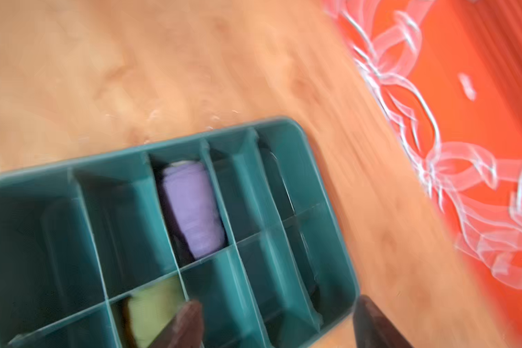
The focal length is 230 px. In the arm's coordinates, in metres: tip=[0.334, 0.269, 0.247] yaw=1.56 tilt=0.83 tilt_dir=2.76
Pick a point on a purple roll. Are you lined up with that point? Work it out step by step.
Purple roll: at (187, 185)
Spot straight below the gripper: (212, 269)
Gap right in the image ≈ -0.040 m
Gap up in the image ≈ 0.087 m
Image right, in the arm's axes = (cos(yaw), sin(yaw)) = (cos(1.56), sin(1.56)) = (0.011, 1.000)
Image up, in the arm's axes = (-sin(yaw), cos(yaw)) = (-1.000, 0.011)
Move = gap right · image right + gap up · image up = -0.040 · (0.011, 1.000) + 0.087 · (-1.000, 0.011) = (-0.087, -0.039) m
Goal = tip + move = (0.334, 0.269) + (-0.087, -0.039) = (0.247, 0.230) m
Length of the move = √((-0.087)² + (-0.039)²) = 0.095 m
Lined up (within 0.02 m)? 0.095 ≥ 0.02, so no
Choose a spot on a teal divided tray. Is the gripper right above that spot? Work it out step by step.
Teal divided tray: at (70, 241)
Spot straight below the gripper: (212, 269)
Gap right in the image ≈ -0.153 m
Gap up in the image ≈ 0.031 m
Image right, in the arm's axes = (cos(yaw), sin(yaw)) = (cos(1.56), sin(1.56)) = (0.011, 1.000)
Image up, in the arm's axes = (-sin(yaw), cos(yaw)) = (-1.000, 0.011)
Move = gap right · image right + gap up · image up = -0.153 · (0.011, 1.000) + 0.031 · (-1.000, 0.011) = (-0.033, -0.153) m
Goal = tip + move = (0.334, 0.269) + (-0.033, -0.153) = (0.301, 0.116) m
Length of the move = √((-0.033)² + (-0.153)²) = 0.157 m
Lined up (within 0.02 m)? 0.157 ≥ 0.02, so no
